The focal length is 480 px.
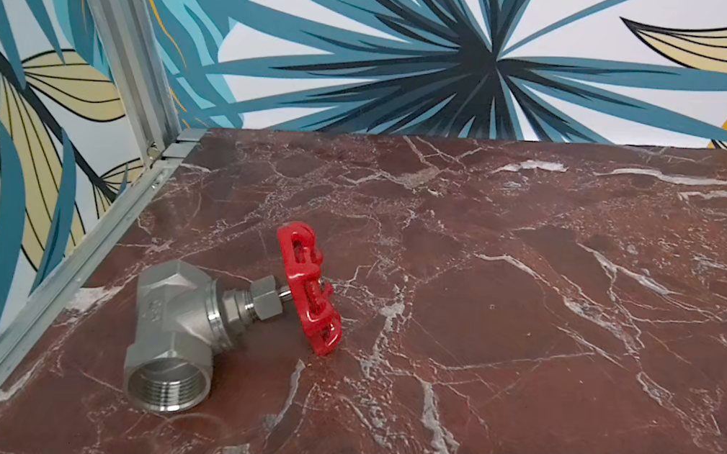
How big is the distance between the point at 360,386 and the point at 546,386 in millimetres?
89

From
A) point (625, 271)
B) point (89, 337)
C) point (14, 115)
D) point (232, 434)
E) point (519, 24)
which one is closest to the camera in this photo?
point (232, 434)

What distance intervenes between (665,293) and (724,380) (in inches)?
2.15

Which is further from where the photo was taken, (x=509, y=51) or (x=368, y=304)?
(x=509, y=51)

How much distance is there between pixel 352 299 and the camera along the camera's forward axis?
0.28 m

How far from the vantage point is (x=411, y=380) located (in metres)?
0.24

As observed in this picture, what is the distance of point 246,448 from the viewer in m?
0.21

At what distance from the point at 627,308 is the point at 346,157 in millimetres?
228

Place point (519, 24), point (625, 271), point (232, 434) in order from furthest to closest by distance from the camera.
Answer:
point (519, 24) > point (625, 271) > point (232, 434)

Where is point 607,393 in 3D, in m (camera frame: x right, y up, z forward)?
(0.115, -0.075, 0.227)

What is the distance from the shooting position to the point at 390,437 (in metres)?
0.21

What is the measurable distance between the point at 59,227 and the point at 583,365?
391 mm

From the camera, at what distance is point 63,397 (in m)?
0.23

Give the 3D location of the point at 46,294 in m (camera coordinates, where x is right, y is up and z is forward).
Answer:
(-0.204, -0.041, 0.304)

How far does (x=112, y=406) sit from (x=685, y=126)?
46.3cm

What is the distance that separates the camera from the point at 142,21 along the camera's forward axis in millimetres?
433

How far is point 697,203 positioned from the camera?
0.34 m

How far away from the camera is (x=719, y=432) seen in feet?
0.69

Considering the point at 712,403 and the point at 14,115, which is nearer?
the point at 712,403

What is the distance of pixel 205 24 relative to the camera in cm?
43.2

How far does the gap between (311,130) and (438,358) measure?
283 mm

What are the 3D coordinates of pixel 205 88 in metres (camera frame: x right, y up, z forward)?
(-0.150, 0.121, 0.462)

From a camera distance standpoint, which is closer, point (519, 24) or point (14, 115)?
point (14, 115)
